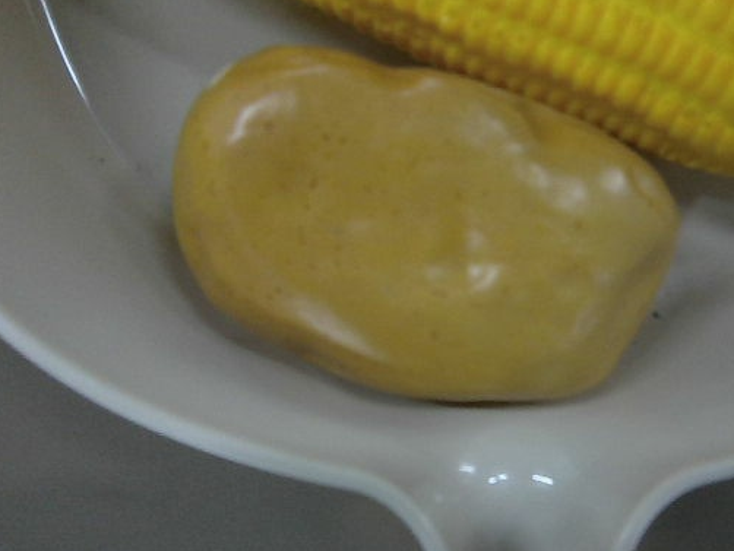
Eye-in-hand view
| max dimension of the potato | 0.09 meters |
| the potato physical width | 0.06 meters |
